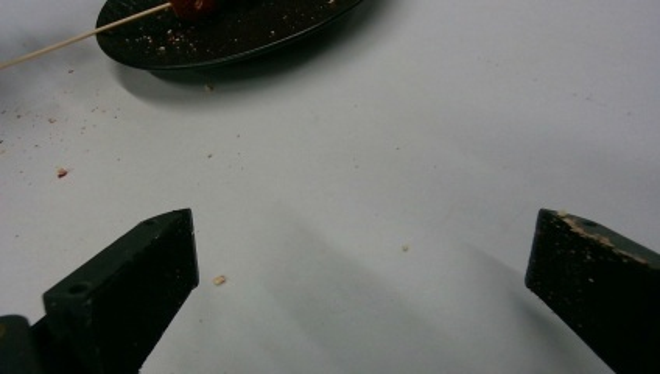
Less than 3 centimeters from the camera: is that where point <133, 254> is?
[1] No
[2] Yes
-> [1]
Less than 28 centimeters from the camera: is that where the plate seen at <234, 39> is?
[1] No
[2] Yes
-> [2]
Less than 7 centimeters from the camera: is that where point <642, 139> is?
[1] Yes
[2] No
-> [2]
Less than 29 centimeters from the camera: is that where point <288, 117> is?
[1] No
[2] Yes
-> [2]
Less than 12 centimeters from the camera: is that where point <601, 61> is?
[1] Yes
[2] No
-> [2]
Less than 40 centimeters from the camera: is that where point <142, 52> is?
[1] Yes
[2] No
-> [1]
